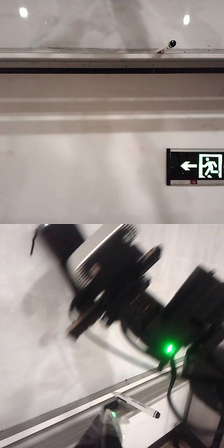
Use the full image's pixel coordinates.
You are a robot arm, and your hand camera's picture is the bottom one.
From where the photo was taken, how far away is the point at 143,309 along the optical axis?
0.251 meters

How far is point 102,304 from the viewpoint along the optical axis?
0.884 ft

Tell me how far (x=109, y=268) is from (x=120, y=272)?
0.060 ft

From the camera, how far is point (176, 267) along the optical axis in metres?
0.486

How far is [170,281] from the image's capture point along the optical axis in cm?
49.1

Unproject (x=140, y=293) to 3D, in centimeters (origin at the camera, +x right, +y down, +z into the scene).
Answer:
(3.5, -5.1, 25.4)

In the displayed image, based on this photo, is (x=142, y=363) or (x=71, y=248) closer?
(x=71, y=248)

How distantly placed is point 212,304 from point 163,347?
73 millimetres

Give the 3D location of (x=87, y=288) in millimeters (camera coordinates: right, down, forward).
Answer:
(-26, -52, 235)

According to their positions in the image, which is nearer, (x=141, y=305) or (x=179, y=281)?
(x=141, y=305)

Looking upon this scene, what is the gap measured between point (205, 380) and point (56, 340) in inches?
9.81

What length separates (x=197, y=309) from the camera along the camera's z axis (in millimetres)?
219

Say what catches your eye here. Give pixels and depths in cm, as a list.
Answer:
- white black-capped marker (137,403): 47.5 cm
- silver metal ledge (63,417): 43.7 cm

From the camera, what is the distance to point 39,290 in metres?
0.326

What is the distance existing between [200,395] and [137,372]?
314mm

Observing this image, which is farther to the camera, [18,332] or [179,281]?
[179,281]

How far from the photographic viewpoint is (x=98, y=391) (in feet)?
1.610

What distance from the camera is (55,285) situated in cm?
33.8
